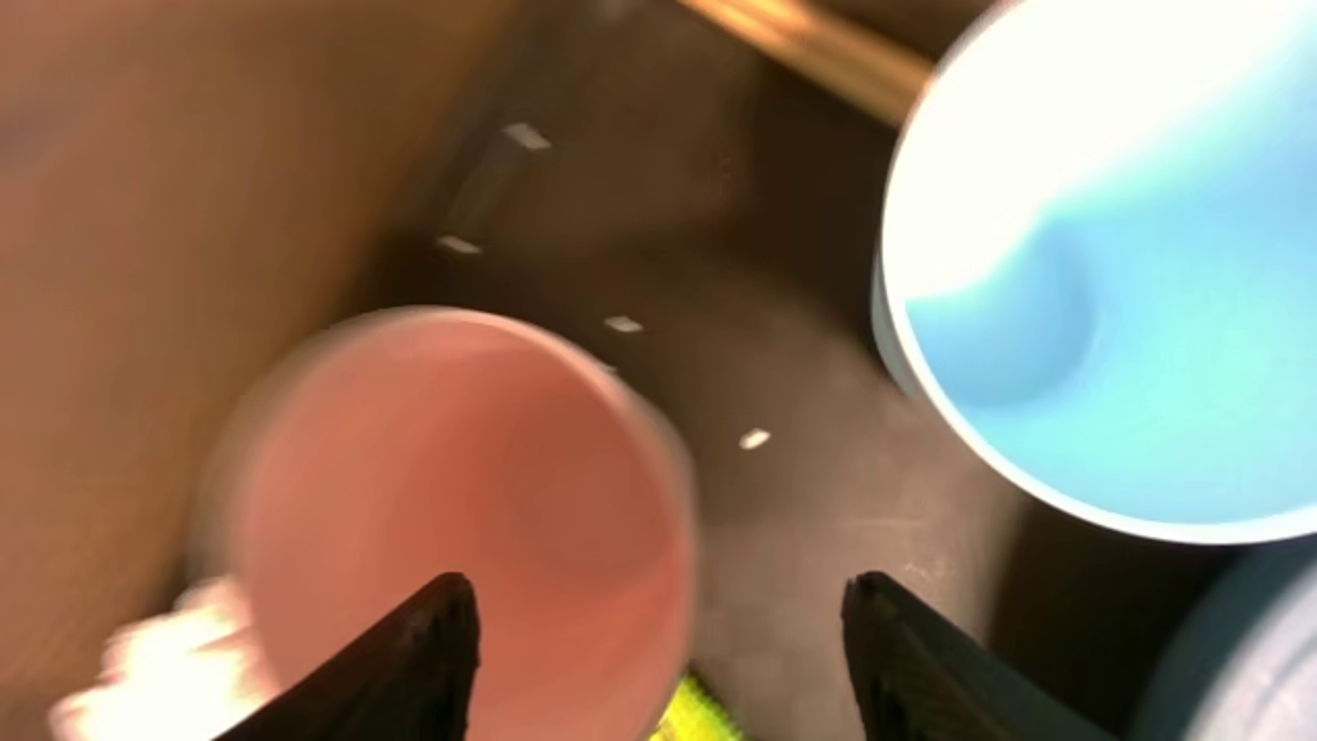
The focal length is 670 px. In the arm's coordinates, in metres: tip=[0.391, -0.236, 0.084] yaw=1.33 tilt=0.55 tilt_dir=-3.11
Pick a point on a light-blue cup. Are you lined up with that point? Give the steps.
Light-blue cup: at (1095, 295)
Spot straight below the gripper: (709, 523)
Gap right in the picture ≈ 0.092 m
Gap up in the picture ≈ 0.057 m
Picture right, in the arm's axes = (cos(yaw), sin(yaw)) = (cos(1.33), sin(1.33)) = (0.238, 0.971)
Picture up, in the arm's axes = (-sin(yaw), cos(yaw)) = (-0.971, 0.238)
Move = gap right · picture right + gap up · picture up = 0.092 · (0.238, 0.971) + 0.057 · (-0.971, 0.238) = (-0.033, 0.103) m
Target = tip + move = (0.391, -0.236) + (-0.033, 0.103) = (0.358, -0.133) m
Length of the move = √((-0.033)² + 0.103²) = 0.108 m
Lined up (within 0.02 m)? 0.108 ≥ 0.02, so no
